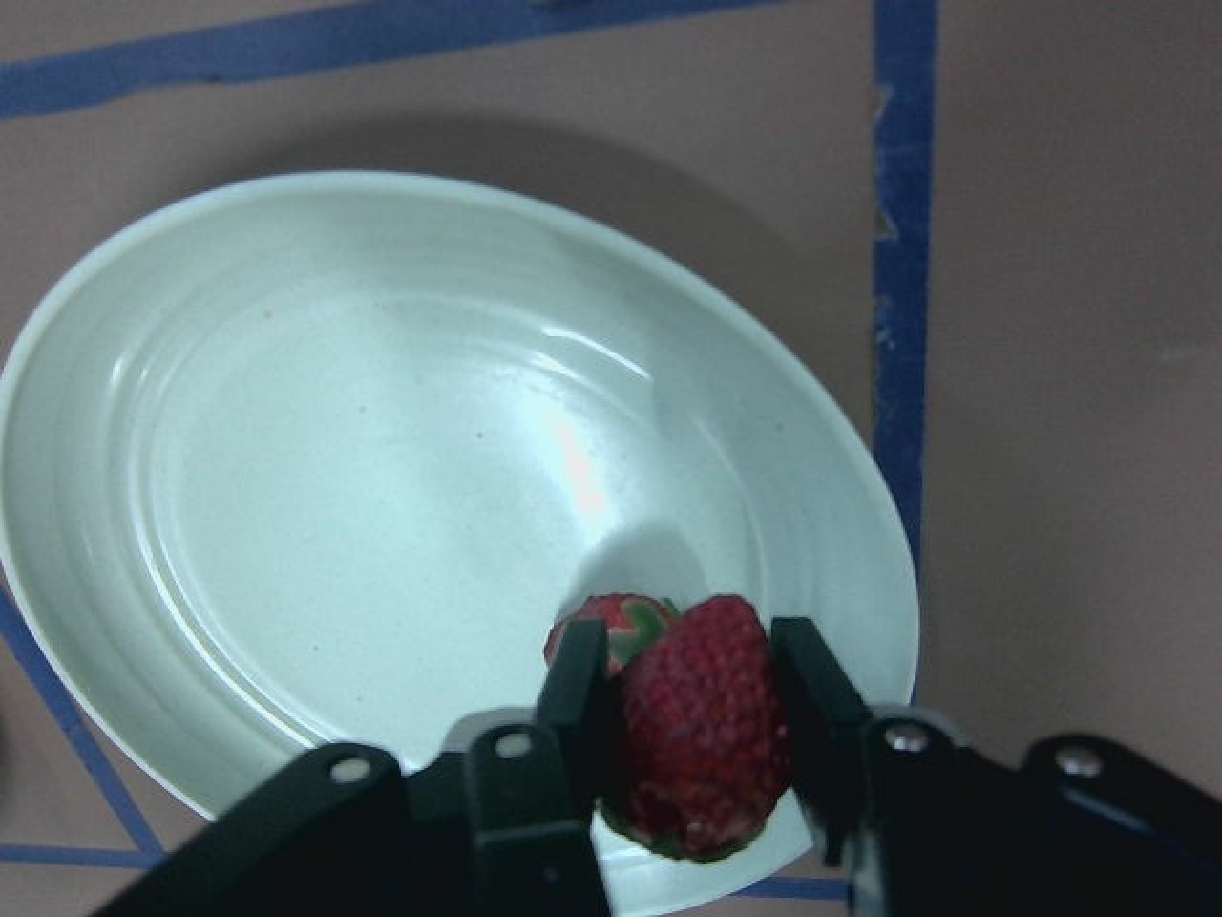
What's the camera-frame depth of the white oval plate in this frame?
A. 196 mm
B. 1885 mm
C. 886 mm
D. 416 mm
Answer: A
